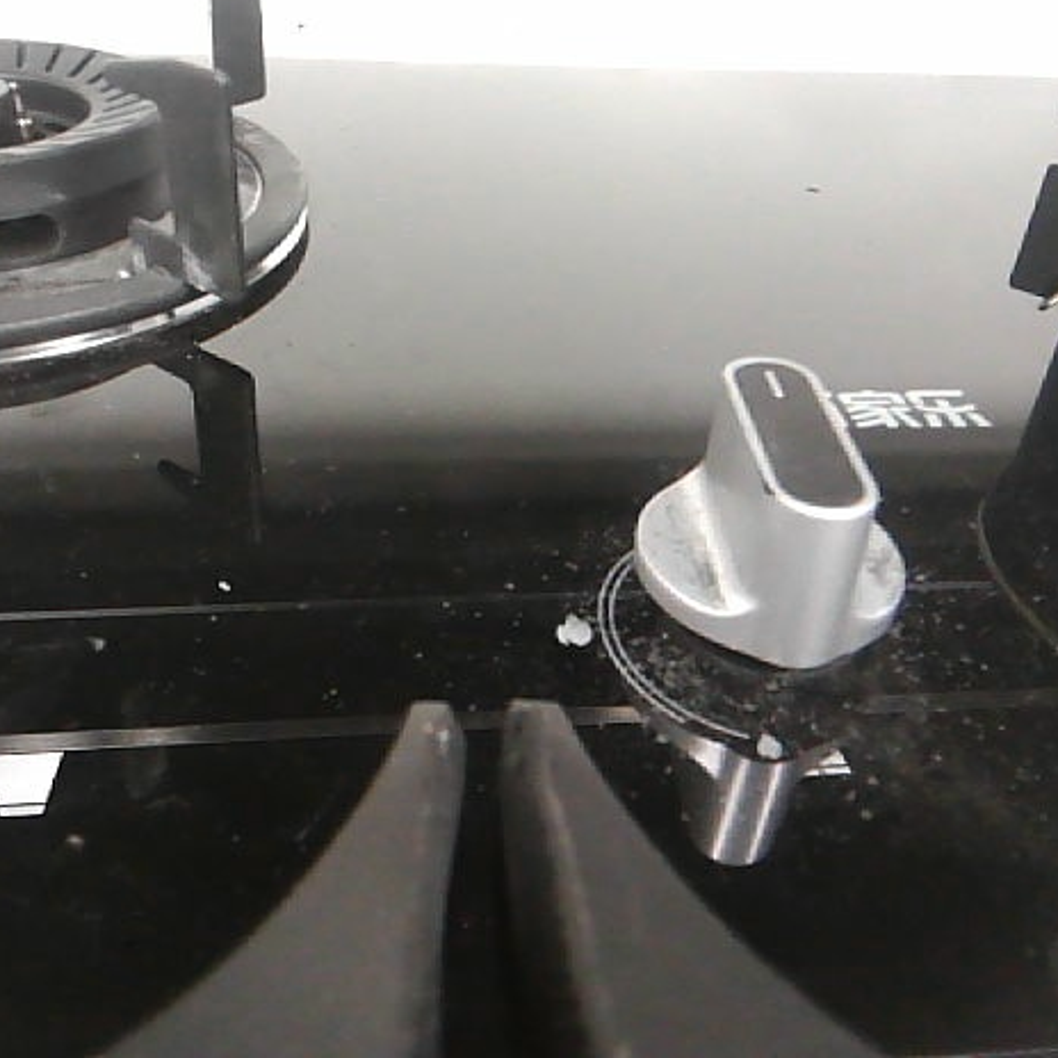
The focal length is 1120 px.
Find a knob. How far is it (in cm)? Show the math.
Pixel: (767, 555)
Endpoints: (721, 644), (844, 431)
Apparent size = sqrt((844 - 721)**2 + (644 - 431)**2) = 246 px
True size ~ 3.7 cm
Distance from the camera = focal length * true size / apparent size = 1120 * 3.7 / 246 = 16.8 cm
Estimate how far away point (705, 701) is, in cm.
17.8
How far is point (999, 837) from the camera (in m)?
0.160
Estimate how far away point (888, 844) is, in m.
0.158
